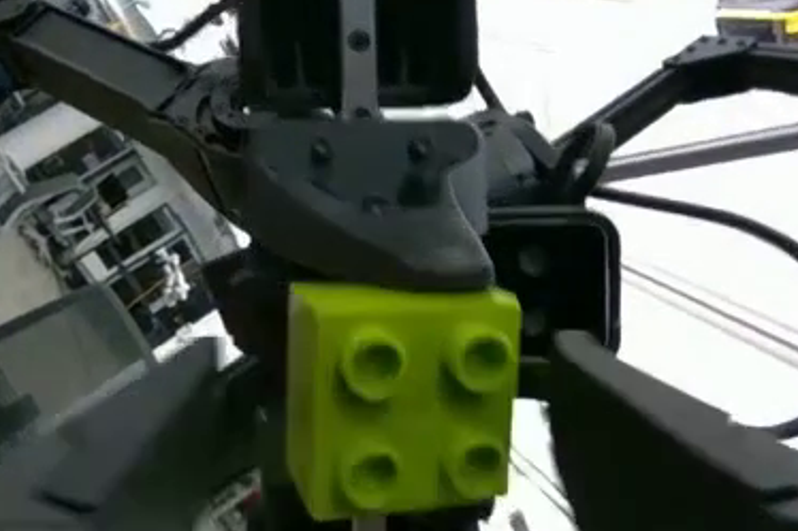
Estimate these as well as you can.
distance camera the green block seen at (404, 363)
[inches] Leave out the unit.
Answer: 3.8
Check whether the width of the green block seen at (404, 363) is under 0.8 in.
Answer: No.
